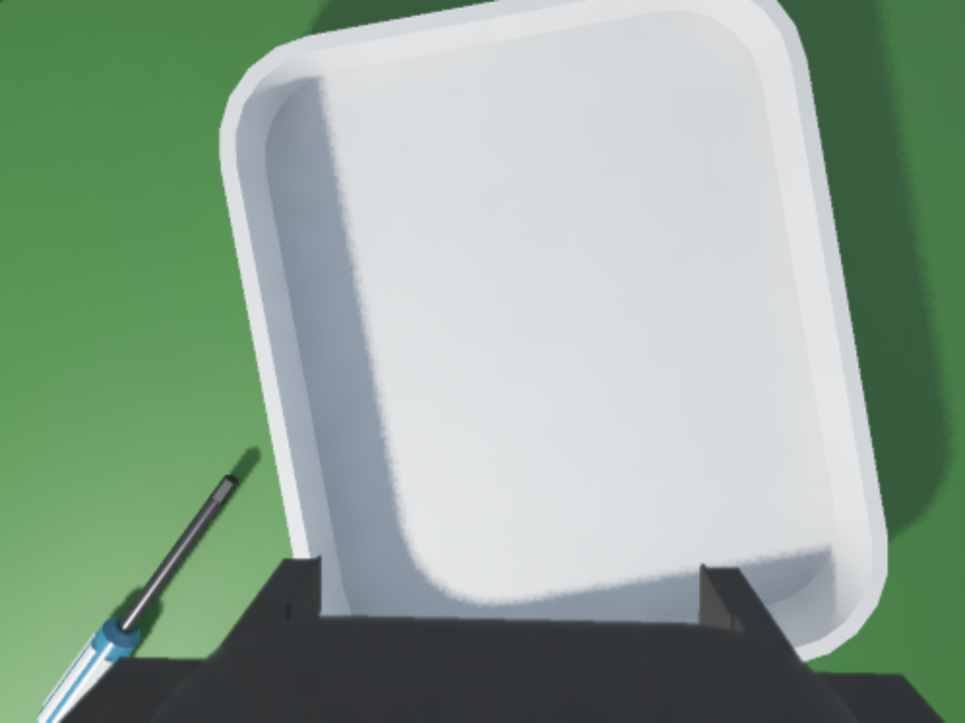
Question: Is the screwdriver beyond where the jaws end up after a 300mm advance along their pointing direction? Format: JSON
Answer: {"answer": false}

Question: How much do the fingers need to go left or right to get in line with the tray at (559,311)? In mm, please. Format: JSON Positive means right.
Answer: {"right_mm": 19}

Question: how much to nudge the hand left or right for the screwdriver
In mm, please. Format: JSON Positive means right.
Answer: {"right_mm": -160}

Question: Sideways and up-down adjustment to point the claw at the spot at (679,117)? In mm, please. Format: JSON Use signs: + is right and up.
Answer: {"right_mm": 69, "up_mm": 115}

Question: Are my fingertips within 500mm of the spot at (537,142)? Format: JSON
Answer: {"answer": true}

